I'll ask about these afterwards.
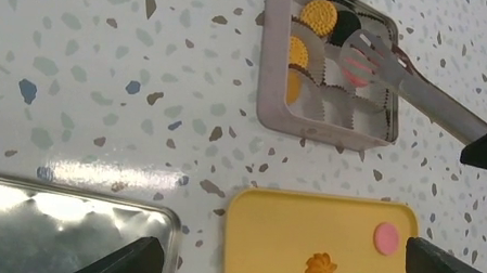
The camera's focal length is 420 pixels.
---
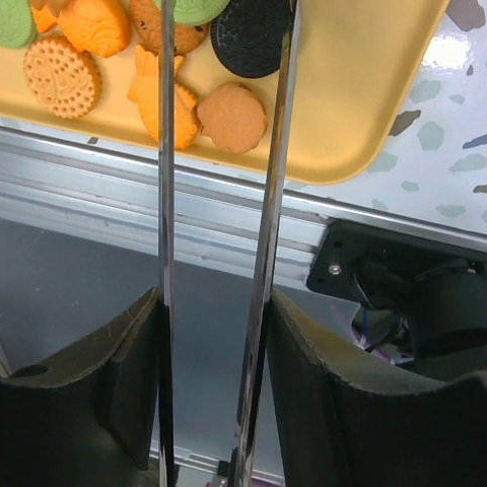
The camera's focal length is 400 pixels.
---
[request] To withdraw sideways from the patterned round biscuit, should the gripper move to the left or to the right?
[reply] right
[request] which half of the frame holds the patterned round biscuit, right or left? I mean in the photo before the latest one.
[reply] right
